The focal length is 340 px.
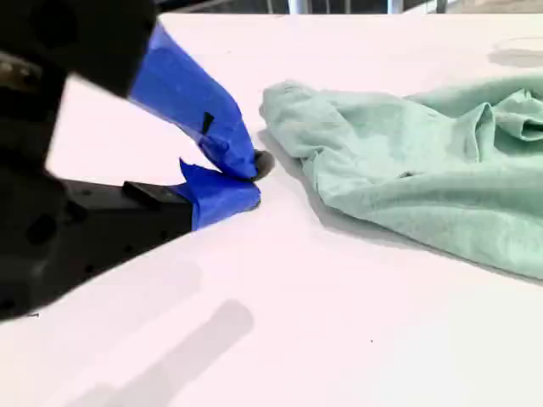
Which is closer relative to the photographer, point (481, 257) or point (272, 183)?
point (481, 257)

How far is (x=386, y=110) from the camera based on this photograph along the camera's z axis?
0.509 ft

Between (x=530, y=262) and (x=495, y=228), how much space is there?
0.01 metres

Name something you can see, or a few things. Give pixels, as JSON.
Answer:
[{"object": "shirt", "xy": [408, 169]}]

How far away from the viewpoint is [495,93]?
6.06 inches

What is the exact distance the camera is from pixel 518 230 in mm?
104

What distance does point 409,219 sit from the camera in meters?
0.12

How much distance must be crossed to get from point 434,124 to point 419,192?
0.05 m

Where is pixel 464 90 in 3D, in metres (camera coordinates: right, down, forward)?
(0.092, -0.057, 0.160)

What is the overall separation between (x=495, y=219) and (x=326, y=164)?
0.06 m

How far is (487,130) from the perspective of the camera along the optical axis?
139 mm

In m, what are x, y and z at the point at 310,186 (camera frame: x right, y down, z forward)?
(0.016, -0.009, 0.150)

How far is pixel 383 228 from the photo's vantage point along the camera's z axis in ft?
0.41

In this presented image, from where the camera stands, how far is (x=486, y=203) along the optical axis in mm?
109

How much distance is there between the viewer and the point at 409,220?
11.6 cm

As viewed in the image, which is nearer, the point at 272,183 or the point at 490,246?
the point at 490,246

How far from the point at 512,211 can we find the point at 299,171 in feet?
0.28

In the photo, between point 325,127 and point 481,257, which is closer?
point 481,257
